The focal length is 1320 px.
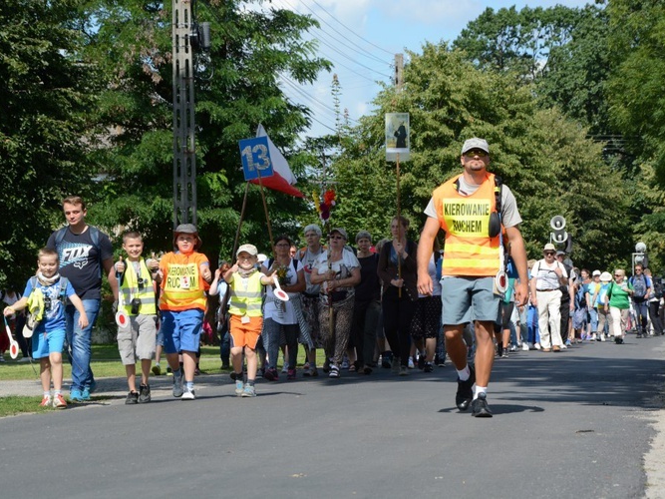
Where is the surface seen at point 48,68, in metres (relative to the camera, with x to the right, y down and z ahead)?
(-6.09, -3.88, 28.37)

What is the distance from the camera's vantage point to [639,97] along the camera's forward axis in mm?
40798

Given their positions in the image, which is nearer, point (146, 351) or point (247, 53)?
point (146, 351)

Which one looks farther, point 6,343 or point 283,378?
point 6,343

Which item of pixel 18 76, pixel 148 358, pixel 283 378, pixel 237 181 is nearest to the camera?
pixel 148 358

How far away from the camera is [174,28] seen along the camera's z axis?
24129 mm

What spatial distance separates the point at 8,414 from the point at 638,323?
26.6m

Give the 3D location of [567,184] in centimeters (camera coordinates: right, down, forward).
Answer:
(1319, -366, 7391)

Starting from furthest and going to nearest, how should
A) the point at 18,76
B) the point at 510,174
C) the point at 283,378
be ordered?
the point at 510,174 → the point at 18,76 → the point at 283,378

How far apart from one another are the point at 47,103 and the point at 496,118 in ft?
119

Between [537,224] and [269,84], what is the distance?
22.6 metres

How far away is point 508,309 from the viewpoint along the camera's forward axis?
17.3m

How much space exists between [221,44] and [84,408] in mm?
31312

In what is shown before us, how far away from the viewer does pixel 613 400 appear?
1181cm

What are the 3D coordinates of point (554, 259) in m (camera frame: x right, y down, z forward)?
(4.33, 0.20, 25.69)

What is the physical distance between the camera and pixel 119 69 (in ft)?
138

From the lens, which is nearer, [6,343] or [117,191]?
[6,343]

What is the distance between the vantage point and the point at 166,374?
18.5m

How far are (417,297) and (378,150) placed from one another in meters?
42.4

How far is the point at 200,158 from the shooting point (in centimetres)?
4155

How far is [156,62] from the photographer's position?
138 feet

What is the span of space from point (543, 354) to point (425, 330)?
6.54m

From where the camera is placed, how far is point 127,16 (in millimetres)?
42831
